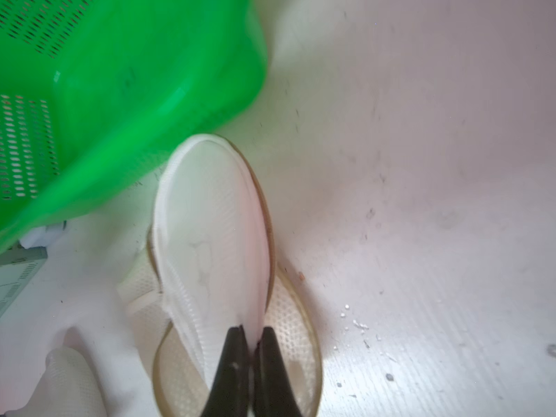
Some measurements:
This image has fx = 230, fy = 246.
<question>What depth would a depth sensor at the camera report for the spot at pixel 374,14? Use cm. A rough figure will do.</question>
<answer>15cm</answer>
<question>Along the viewing direction, how far away is the spot at pixel 517,359? Use cm. A rough figure will do.</question>
<answer>13cm</answer>
<question>Seen from the camera, which is farther off, the spot at pixel 475,395 or the spot at pixel 67,147?</question>
<answer>the spot at pixel 67,147</answer>
<question>Which has the larger distance to the camera, the spot at pixel 90,252 or the spot at pixel 503,330?</question>
<answer>the spot at pixel 90,252</answer>
<question>From the camera's point of view, is the spot at pixel 470,269 more than 20cm away? Return a boolean.</question>
<answer>false</answer>
